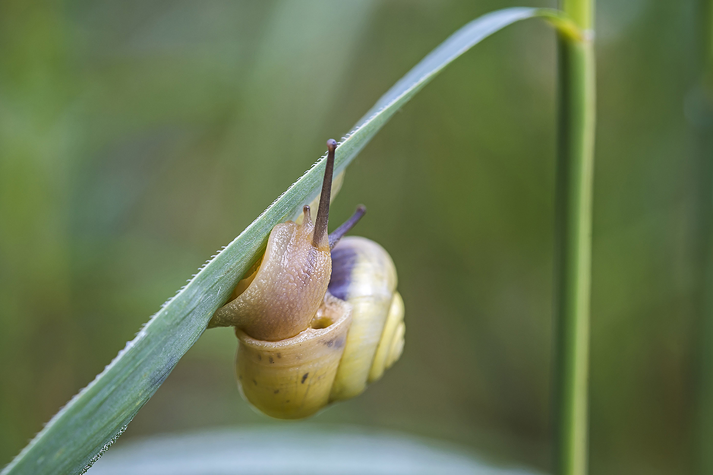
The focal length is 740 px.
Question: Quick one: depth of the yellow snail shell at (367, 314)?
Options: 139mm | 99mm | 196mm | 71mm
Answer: 71mm

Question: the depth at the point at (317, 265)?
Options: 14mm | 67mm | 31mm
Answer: 67mm

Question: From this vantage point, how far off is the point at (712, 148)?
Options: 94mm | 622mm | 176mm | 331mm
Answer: 94mm

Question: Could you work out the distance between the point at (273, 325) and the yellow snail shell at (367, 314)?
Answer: 10mm

